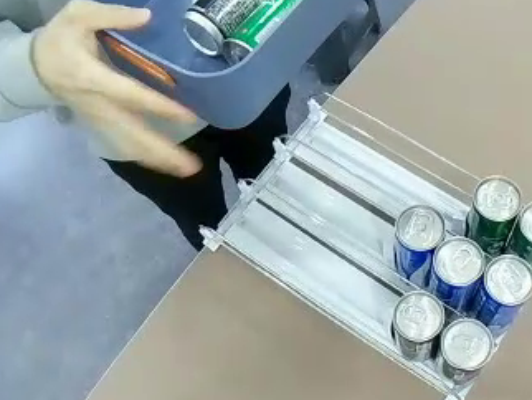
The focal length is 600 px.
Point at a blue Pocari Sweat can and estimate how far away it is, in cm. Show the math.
Location: (418, 227)
Opposite edges: (396, 236), (434, 250)
Apparent size = √((434 - 396)² + (250 - 236)²) = 40 px
True size ≈ 4.1 cm
Distance from the camera = focal length × true size / apparent size = 600 × 4.1 / 40 = 61.5 cm
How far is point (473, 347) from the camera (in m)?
0.565
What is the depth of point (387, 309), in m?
0.705
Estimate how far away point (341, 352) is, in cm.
69.8
